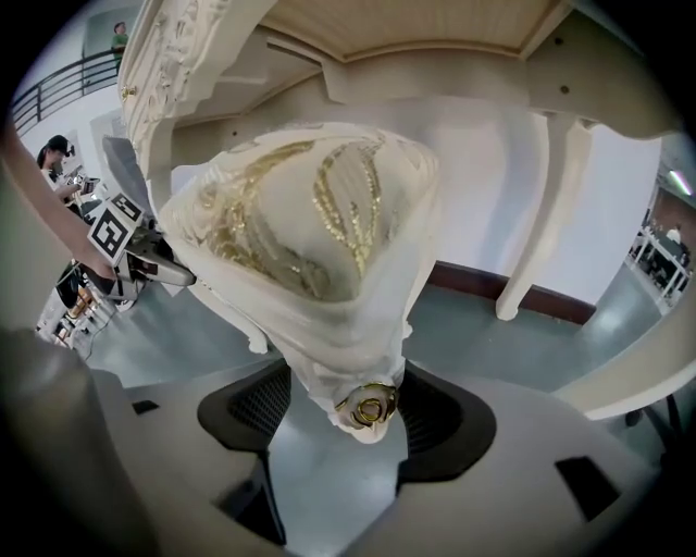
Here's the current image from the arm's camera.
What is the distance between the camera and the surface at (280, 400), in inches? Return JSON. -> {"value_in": 2.9}
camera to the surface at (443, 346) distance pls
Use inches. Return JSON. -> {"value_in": 14.9}
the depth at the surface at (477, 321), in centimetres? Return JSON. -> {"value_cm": 40.4}
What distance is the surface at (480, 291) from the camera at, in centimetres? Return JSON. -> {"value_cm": 45.3}
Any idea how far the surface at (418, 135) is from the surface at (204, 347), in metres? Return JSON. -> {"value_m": 0.904}
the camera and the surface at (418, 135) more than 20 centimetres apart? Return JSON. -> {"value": true}
